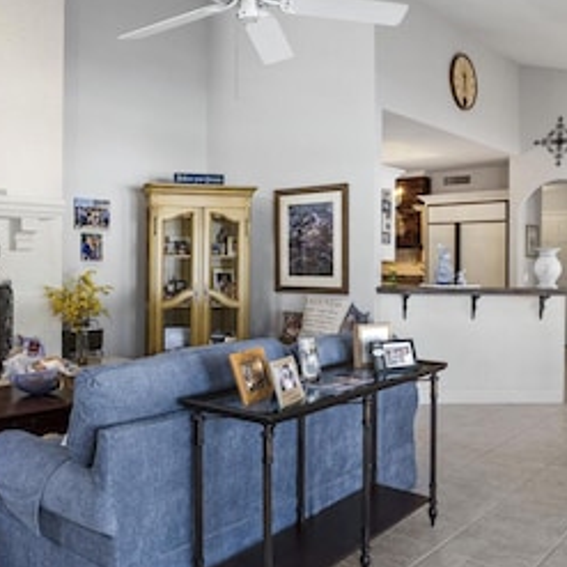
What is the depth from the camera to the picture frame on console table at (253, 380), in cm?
238.7
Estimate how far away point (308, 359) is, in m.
2.840
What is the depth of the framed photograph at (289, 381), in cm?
239.3
